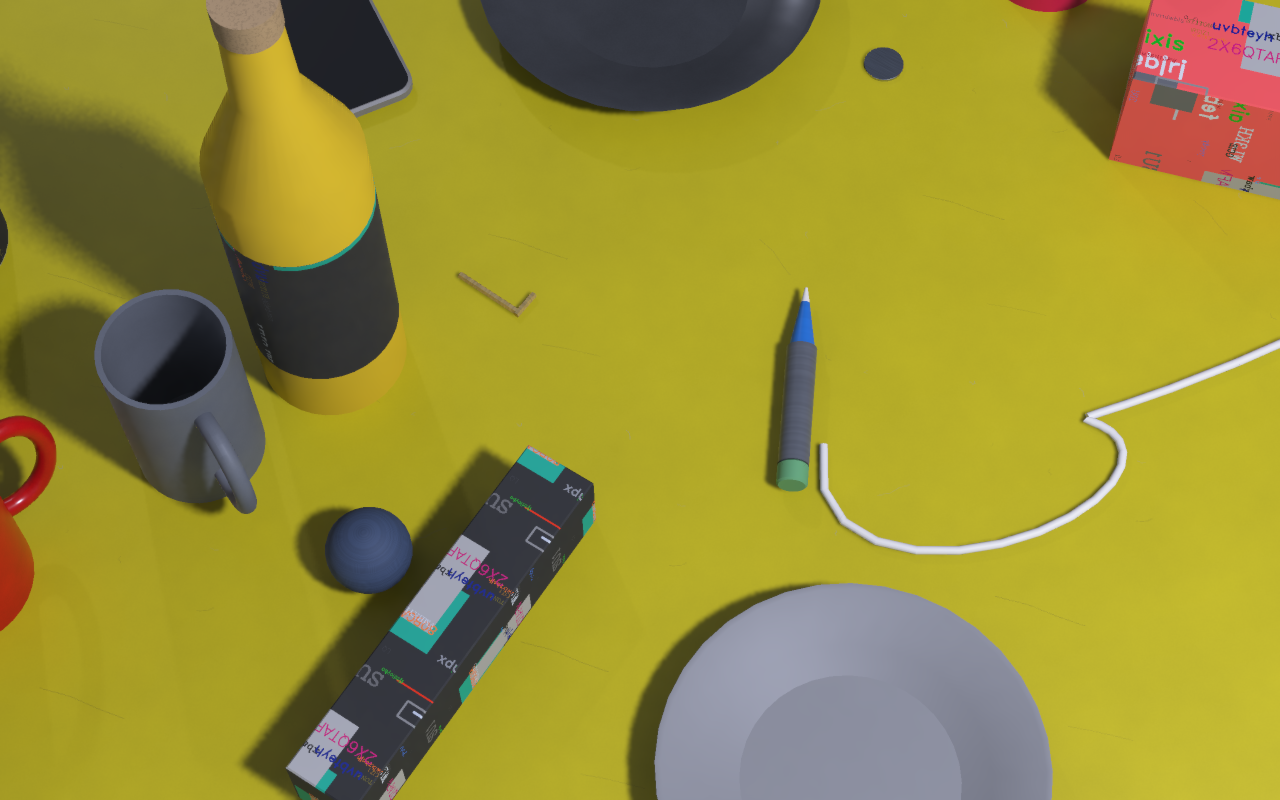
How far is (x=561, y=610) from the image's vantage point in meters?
1.169

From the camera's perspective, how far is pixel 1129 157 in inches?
50.39

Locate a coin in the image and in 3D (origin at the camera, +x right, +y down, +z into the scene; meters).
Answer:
[883, 64], at (0.136, -0.187, 1.316)

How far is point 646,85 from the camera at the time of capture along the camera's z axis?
130.0cm

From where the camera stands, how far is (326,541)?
3.793ft

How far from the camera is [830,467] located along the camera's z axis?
47.40 inches

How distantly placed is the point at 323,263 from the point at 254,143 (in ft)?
0.269

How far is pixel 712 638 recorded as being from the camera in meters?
1.136

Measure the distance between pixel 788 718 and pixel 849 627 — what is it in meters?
0.054

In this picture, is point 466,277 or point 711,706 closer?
point 711,706

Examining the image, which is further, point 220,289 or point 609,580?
point 220,289

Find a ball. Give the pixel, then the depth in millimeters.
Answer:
(368, 550), 1141 millimeters

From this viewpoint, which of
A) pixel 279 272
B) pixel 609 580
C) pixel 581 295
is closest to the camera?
pixel 279 272

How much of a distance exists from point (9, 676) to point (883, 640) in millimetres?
427

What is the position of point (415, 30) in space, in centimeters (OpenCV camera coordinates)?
(-12.7, -20.8, 133.3)

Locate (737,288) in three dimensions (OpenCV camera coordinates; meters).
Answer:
(0.052, -0.059, 1.253)

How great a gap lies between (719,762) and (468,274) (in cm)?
30.4

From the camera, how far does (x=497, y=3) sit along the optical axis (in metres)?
1.317

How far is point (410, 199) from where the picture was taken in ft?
4.203
